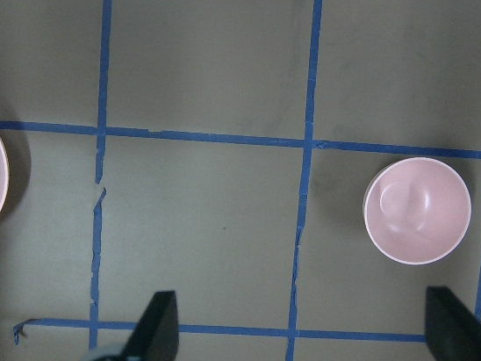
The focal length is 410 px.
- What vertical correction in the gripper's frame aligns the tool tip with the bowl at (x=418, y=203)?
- 4.0cm down.
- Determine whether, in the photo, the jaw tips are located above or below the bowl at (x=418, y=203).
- Below.
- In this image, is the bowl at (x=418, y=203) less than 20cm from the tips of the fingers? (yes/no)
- No.
